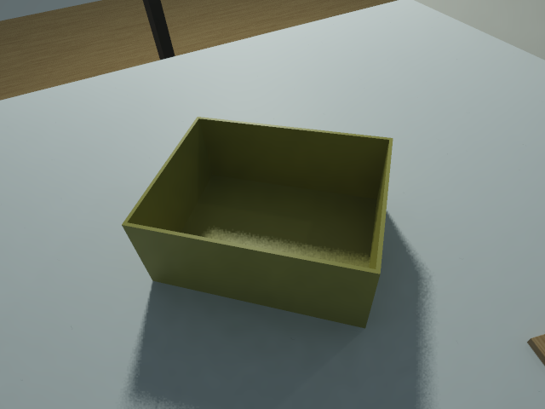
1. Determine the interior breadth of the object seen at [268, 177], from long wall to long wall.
18.4 cm.
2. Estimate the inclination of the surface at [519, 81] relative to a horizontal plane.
0 degrees.
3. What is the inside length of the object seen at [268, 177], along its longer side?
24.4 cm.
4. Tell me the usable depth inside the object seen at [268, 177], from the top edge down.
10.1 cm.
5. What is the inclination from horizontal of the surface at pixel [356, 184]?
90 degrees.
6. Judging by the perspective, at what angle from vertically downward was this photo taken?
43 degrees.
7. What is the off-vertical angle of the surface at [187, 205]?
0 degrees.
